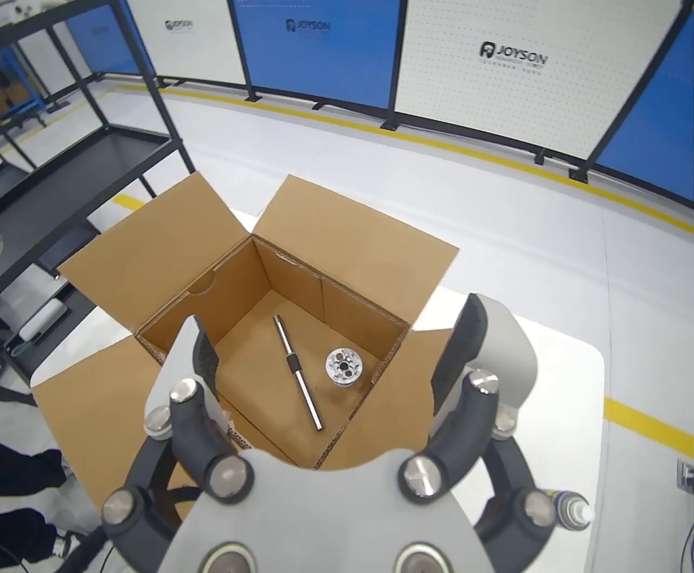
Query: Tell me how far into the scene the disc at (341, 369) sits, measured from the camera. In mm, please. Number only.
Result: 411
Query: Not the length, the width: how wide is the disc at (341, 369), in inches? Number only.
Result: 2.3
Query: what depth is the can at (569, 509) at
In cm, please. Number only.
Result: 28.2
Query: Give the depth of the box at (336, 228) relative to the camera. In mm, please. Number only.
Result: 394
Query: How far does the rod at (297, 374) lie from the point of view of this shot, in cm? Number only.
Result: 45.2
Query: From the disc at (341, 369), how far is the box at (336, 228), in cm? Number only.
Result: 21.7
